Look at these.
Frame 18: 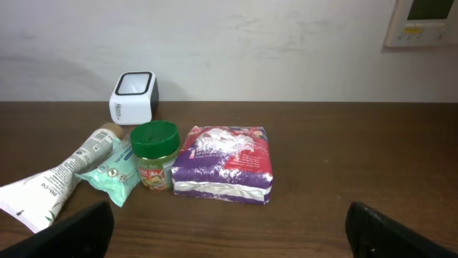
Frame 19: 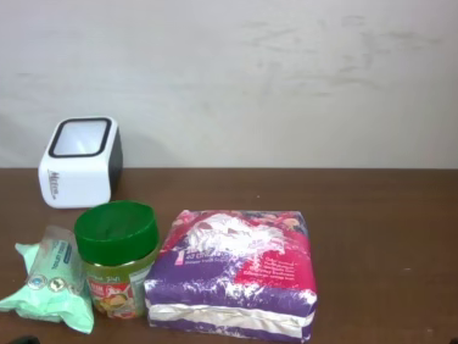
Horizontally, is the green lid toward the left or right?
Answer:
Left.
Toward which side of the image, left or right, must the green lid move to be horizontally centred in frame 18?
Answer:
Right.
